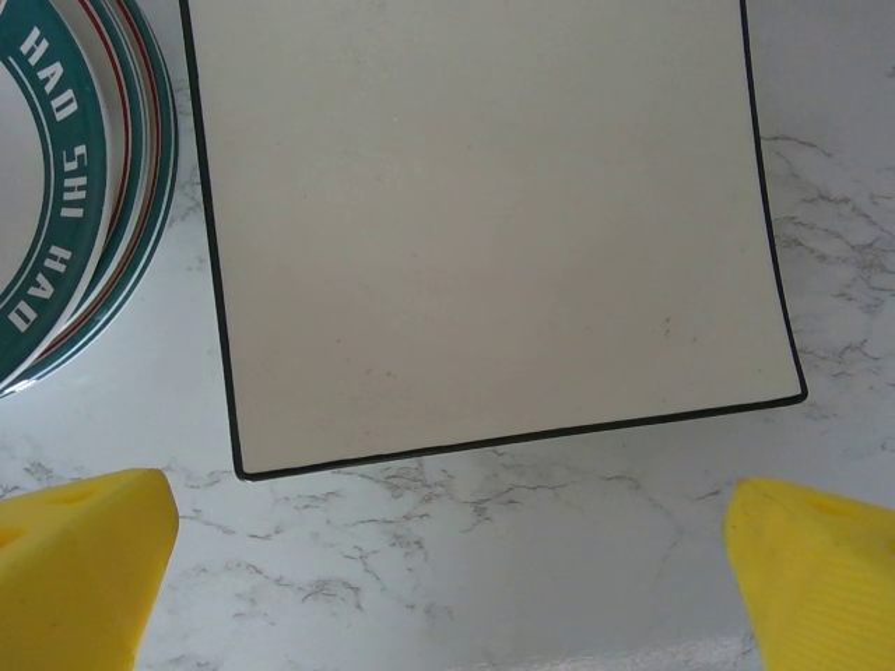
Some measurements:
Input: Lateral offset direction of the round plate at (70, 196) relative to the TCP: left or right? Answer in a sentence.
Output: The side of the gripper that the round plate at (70, 196) is on is the left.
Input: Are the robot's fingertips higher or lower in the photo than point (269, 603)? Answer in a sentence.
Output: In the photo, the robot's fingertips appear higher than point (269, 603).
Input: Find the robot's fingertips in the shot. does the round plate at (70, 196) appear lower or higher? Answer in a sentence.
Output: The round plate at (70, 196) is higher in the shot.
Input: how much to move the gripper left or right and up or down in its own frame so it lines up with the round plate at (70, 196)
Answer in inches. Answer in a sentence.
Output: Aligning the claw with the round plate at (70, 196) in the end effector's frame takes 5.1in to the left and 0.9in up.
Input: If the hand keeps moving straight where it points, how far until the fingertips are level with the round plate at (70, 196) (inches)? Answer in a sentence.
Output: Ignoring sideways offset, the round plate at (70, 196) is ahead of the fingertips along the approach axis by 4.3in.
